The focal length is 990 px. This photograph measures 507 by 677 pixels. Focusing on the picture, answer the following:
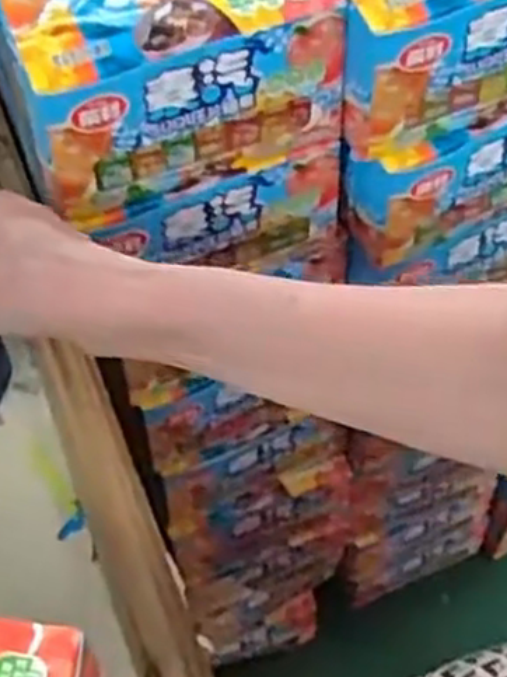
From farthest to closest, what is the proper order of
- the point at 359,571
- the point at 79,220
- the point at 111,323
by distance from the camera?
the point at 359,571 > the point at 79,220 > the point at 111,323

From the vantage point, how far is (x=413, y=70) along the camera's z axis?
469 millimetres

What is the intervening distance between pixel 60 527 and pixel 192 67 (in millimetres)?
224

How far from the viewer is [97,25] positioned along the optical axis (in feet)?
1.433

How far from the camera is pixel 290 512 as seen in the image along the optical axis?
2.677 ft

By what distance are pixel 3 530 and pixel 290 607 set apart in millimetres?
555

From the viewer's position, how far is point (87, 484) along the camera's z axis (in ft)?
1.582

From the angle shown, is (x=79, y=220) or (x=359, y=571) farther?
(x=359, y=571)

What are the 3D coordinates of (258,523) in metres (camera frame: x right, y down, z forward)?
(0.003, 0.144, 0.808)

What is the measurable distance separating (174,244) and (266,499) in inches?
12.60

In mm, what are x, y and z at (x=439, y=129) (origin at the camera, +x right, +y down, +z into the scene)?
(98, -110, 518)

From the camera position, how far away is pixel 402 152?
1.704ft

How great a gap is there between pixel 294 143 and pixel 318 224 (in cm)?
7.2

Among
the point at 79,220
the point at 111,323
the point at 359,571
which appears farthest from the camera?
the point at 359,571

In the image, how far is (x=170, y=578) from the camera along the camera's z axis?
0.452 m

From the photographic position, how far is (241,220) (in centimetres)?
53.6

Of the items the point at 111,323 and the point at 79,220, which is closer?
the point at 111,323

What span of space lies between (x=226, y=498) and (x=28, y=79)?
420 millimetres

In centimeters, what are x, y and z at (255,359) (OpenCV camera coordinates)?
(0.1, 0.8, 39.4)

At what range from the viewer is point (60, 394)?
0.500 metres

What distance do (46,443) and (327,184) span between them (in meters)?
0.203

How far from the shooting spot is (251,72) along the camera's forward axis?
0.461 meters
